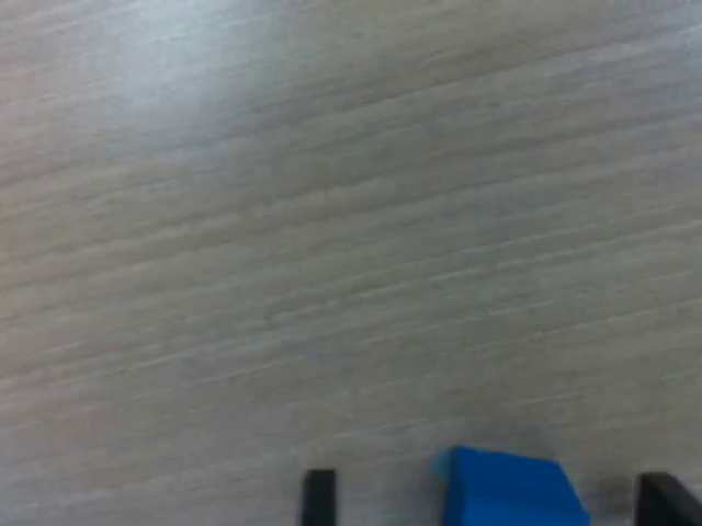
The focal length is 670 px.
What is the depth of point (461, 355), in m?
0.160
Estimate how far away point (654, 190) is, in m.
0.151
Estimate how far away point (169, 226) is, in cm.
16.0
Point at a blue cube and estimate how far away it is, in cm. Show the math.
Position in the image: (496, 488)
Edge pixels: (449, 486), (570, 486)
Apparent span = 570 − 449 = 121 px
True span ≈ 2.7 cm
Distance from the camera = focal length × true span ÷ apparent span = 670 × 2.7 ÷ 121 = 15.0 cm
